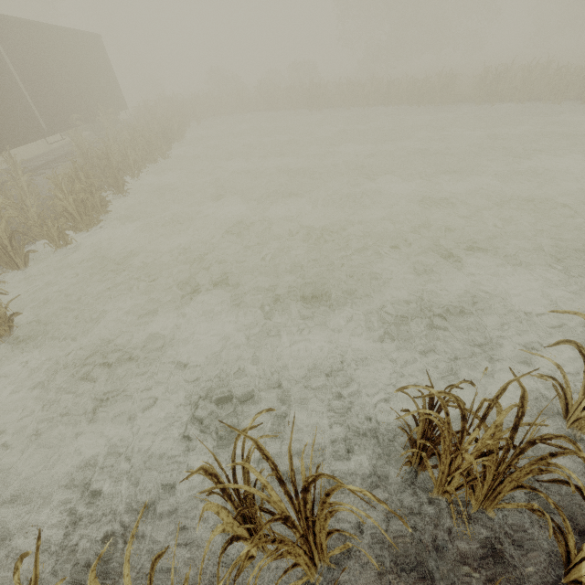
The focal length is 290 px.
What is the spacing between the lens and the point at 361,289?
5.67 m

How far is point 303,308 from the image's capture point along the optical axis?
536cm

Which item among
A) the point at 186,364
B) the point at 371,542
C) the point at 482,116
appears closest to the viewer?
the point at 371,542

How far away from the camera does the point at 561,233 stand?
6516 mm

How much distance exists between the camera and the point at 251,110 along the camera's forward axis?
1035 inches

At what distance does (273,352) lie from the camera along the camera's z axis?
455cm

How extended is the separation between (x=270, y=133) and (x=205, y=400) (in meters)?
18.4

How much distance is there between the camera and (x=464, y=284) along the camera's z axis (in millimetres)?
5422

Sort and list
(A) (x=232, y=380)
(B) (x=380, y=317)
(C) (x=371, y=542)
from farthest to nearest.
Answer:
(B) (x=380, y=317)
(A) (x=232, y=380)
(C) (x=371, y=542)

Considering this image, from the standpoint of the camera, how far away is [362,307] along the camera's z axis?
17.1 ft

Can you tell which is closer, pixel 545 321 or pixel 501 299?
pixel 545 321

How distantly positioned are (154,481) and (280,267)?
448 centimetres

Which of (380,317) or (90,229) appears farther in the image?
(90,229)

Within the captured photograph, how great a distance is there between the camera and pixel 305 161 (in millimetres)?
13203

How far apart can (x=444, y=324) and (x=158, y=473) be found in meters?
4.38

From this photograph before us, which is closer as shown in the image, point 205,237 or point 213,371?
point 213,371

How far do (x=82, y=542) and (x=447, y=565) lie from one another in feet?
10.8

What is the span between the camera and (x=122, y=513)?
295cm

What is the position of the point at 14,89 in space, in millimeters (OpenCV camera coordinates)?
(-9843, -7192, 10344)

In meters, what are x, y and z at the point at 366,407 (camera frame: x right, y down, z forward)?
(0.92, 1.41, 3.60)
